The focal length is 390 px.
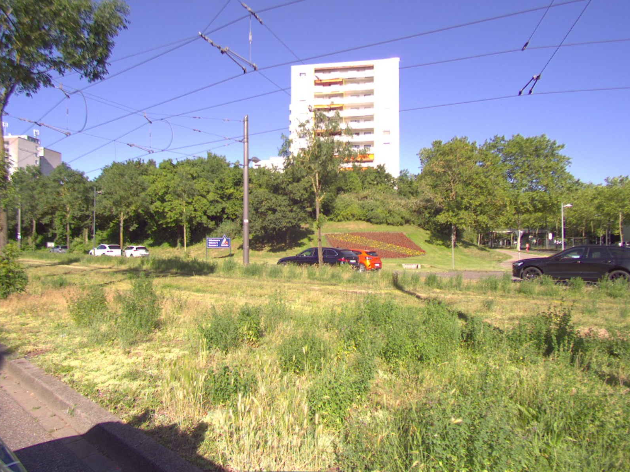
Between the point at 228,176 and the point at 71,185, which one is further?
the point at 228,176

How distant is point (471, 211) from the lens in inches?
1672

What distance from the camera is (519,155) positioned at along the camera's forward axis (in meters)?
68.1

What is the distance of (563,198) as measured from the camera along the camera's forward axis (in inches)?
2466

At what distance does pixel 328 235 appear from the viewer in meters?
44.1

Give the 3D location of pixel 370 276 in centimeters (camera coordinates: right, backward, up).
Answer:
(192, -1387, -137)

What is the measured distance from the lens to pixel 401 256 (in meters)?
36.6

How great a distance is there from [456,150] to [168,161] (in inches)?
1302

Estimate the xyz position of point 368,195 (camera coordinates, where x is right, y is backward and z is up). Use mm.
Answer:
(6778, -50598, 4985)

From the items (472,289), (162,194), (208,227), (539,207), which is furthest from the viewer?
(539,207)

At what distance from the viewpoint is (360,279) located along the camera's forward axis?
13.8 m

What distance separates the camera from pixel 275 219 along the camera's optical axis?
3560 cm

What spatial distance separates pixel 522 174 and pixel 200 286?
67.1m

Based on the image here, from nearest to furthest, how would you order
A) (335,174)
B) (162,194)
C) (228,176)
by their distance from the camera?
1. (335,174)
2. (162,194)
3. (228,176)

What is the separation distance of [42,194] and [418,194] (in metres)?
46.1

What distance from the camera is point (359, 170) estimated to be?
5762 cm

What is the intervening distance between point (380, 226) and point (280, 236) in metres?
12.0

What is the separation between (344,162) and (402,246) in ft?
80.0

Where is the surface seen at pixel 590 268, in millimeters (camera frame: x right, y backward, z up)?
(10704, -16037, -1217)

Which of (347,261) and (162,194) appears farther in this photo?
(162,194)

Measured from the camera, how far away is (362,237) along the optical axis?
1683 inches

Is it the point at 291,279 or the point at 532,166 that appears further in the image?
the point at 532,166

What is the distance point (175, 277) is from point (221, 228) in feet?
106
